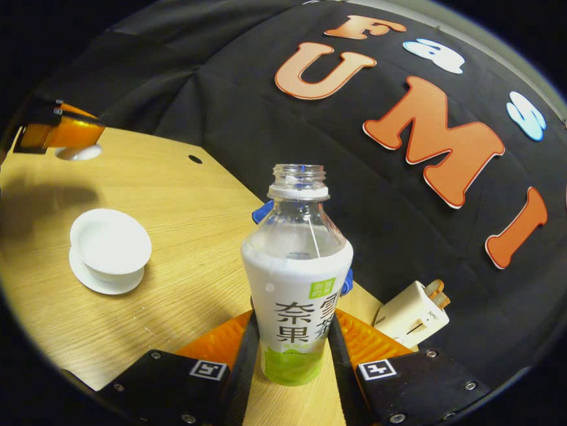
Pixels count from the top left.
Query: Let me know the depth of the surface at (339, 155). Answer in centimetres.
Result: 53.8 cm
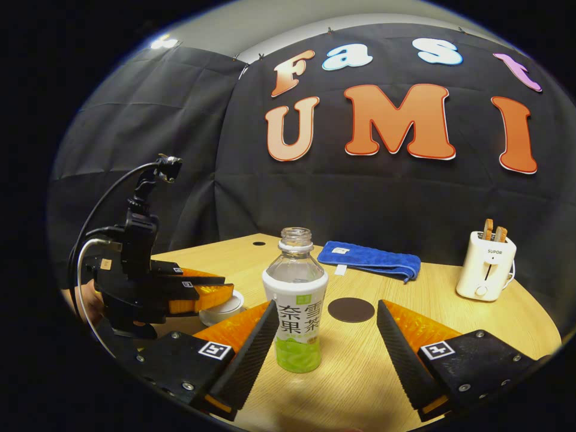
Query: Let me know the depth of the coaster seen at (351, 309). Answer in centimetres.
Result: 32.9 cm
